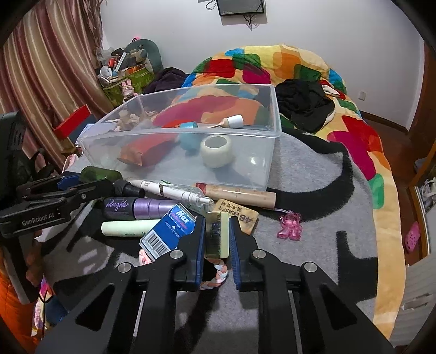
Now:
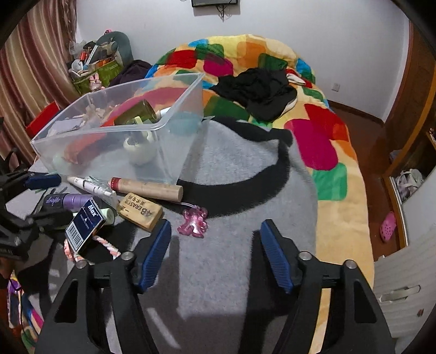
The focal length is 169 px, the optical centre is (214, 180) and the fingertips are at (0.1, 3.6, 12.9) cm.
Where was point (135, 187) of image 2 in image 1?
[228, 193]
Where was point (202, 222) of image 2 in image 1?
[298, 226]
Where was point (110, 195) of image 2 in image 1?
[207, 202]
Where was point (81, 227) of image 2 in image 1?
[168, 236]
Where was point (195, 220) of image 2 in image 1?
[291, 225]
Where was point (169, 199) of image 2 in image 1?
[264, 206]
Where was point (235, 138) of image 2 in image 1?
[308, 150]
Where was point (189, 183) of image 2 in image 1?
[276, 190]
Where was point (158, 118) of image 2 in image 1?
[227, 126]
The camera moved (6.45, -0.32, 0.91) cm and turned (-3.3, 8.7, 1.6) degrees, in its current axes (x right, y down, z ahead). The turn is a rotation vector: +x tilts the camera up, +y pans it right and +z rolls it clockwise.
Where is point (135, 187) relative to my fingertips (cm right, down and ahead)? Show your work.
Match in image 1: (228, 193)
Lens distortion: too large to triangulate
Estimated depth ≈ 14.9 cm
Right of the camera ≈ -7.5 cm
Down from the camera ≈ 0.6 cm
Offset = (right, down, depth) − fingertips = (-7.5, 0.6, 14.9) − (0.1, 3.6, 12.9) = (-7.6, -3.0, 2.0) cm
Would closing now pinch that exact spot? no
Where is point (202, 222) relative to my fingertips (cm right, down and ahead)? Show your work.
Match in image 1: (298, 226)
Lens distortion: too large to triangulate
Estimated depth ≈ 13.6 cm
Right of the camera = (x − centre x) × depth ÷ focal length = (202 − 214) × 13.6 ÷ 169 = -1.0 cm
Down from the camera = (y − centre y) × depth ÷ focal length = (222 − 180) × 13.6 ÷ 169 = 3.4 cm
Offset = (right, down, depth) − fingertips = (-1.0, 3.4, 13.6) − (0.1, 3.6, 12.9) = (-1.1, -0.2, 0.7) cm
Would closing now pinch that exact spot? maybe
